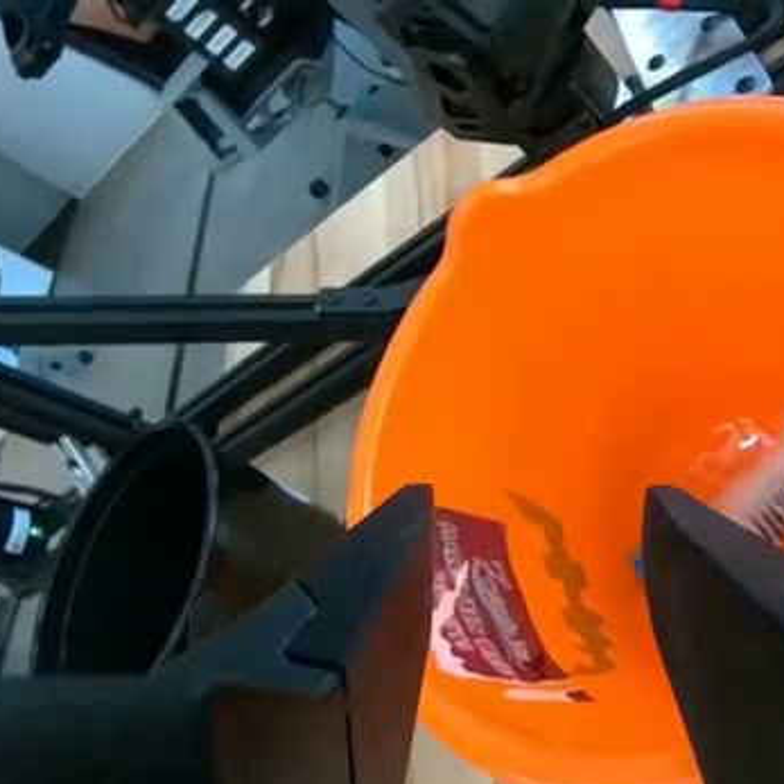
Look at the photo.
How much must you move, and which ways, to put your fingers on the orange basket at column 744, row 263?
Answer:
Right 6.4 centimeters, up 1.9 centimeters, forward 11.9 centimeters.
